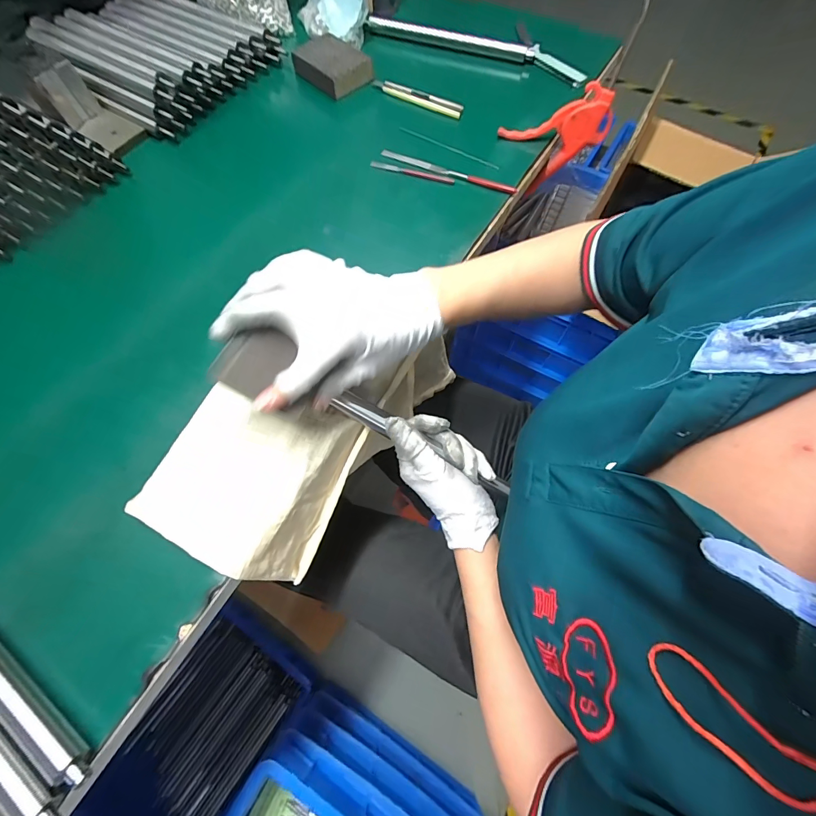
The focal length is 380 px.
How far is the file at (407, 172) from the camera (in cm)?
46.5
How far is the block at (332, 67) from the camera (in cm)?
53.3
